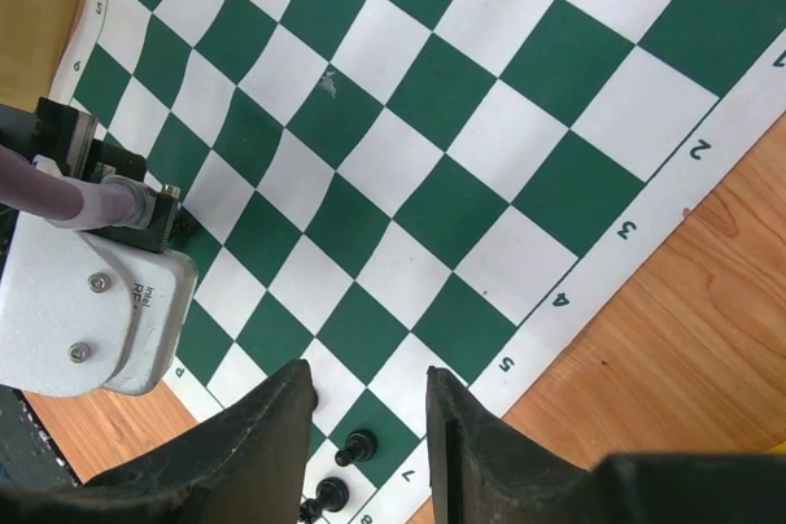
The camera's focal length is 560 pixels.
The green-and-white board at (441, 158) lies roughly 129 millimeters from the fingertips.
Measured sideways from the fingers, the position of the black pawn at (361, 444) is 8 millimeters left.
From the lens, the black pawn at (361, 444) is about 271 millimeters away.
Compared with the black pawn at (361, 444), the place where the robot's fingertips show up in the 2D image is higher.
